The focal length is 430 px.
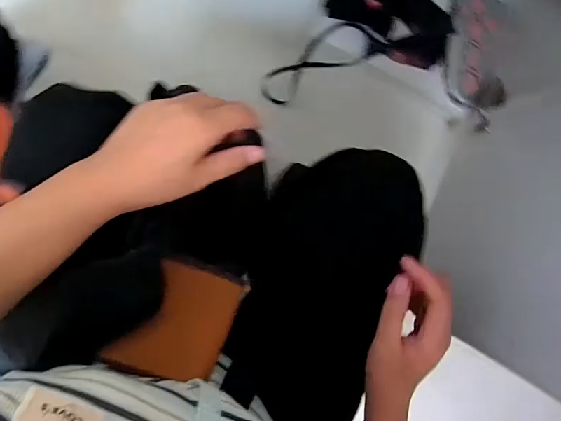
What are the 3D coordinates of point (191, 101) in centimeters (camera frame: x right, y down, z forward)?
(-6.1, -7.9, 29.9)

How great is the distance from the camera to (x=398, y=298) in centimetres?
30.9

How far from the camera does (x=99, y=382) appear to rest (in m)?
0.22

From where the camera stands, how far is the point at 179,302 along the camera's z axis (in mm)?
370

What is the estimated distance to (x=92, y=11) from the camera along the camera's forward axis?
73.5 cm

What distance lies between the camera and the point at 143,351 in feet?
1.16

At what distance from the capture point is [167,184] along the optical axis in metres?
0.29

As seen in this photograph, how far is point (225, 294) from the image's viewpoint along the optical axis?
389 millimetres

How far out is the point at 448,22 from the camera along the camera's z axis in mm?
715

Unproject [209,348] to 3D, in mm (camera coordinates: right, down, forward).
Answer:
(-61, 125, 373)

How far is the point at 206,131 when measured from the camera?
297 millimetres
